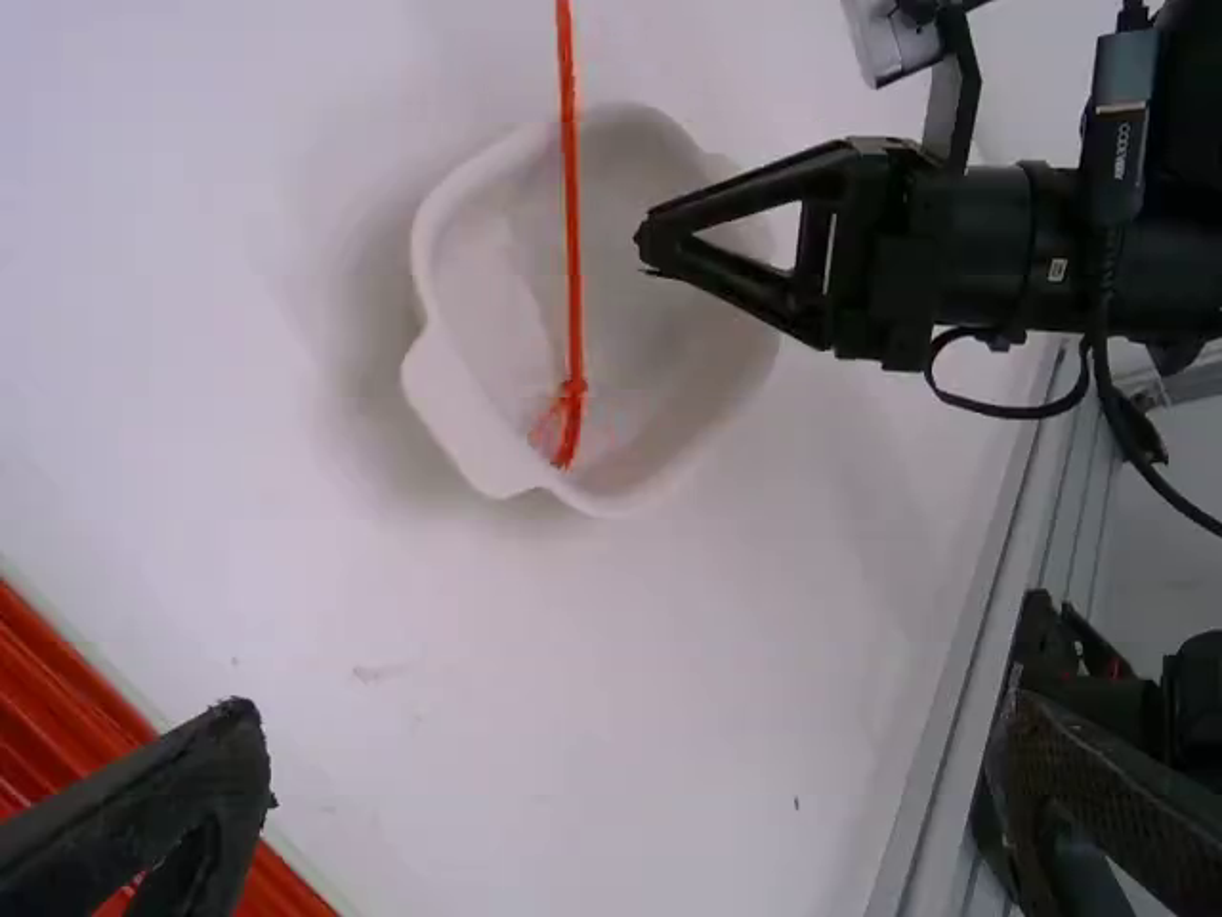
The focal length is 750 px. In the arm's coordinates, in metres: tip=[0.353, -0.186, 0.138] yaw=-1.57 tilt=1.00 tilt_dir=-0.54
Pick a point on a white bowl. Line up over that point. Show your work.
White bowl: at (430, 362)
Spot straight below the gripper: (268, 737)
Error right in the image ≈ 0.020 m
Error up in the image ≈ 0.112 m
Image right, in the arm's axes = (cos(yaw), sin(yaw)) = (cos(-1.57), sin(-1.57)) = (0.001, -1.000)
Image up, in the arm's axes = (-sin(yaw), cos(yaw)) = (1.000, 0.001)
Move = error right · image right + error up · image up = 0.020 · (0.001, -1.000) + 0.112 · (1.000, 0.001) = (0.112, -0.020) m
Goal = tip + move = (0.353, -0.186) + (0.112, -0.020) = (0.465, -0.206) m
Length of the move = √(0.112² + (-0.020)²) = 0.114 m
Already lined up (within 0.02 m)? 0.114 ≥ 0.02, so no
